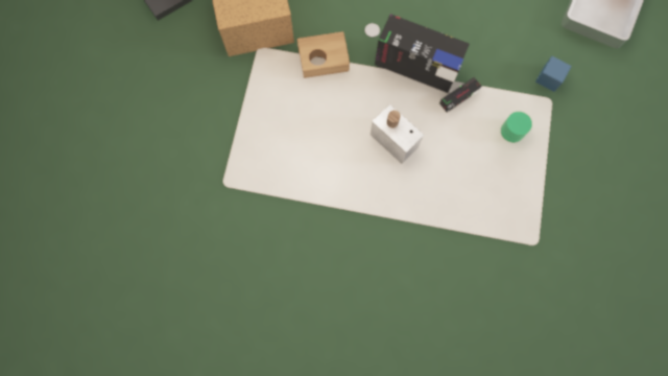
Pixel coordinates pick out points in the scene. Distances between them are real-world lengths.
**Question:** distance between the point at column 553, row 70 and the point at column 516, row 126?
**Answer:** ~4.5 inches

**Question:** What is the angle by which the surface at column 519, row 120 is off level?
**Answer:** ~0°

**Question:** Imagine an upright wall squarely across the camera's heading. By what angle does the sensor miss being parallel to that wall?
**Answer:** ~75°

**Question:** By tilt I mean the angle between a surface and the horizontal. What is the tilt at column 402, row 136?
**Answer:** ~0°

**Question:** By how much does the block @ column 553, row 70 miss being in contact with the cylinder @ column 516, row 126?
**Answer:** ~2.9 inches

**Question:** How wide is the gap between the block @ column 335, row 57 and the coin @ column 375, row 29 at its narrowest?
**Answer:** ~1.5 inches

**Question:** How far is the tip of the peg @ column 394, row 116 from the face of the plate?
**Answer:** ~0.9 inches

